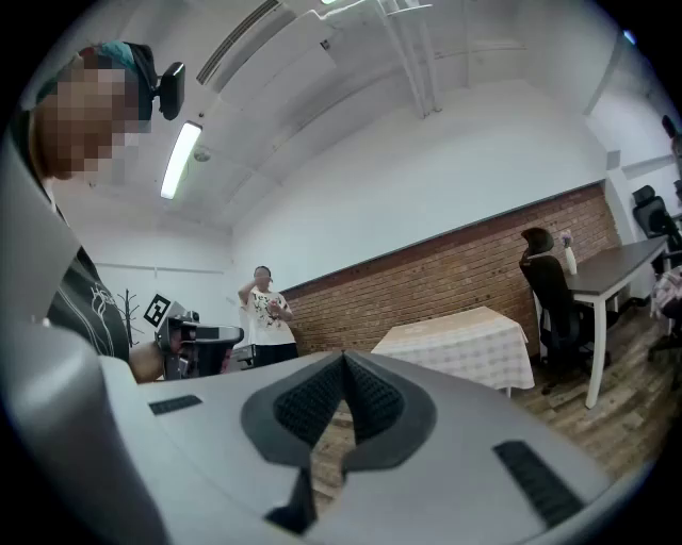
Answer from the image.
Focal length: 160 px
Of the two, the point at (222, 299) and the tablecloth, which one is farther back?
Answer: the point at (222, 299)
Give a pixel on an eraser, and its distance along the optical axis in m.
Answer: no eraser in view
what is distance between the point at (305, 320) and the point at (248, 208)
A rough figure will do.
Answer: about 2.5 m
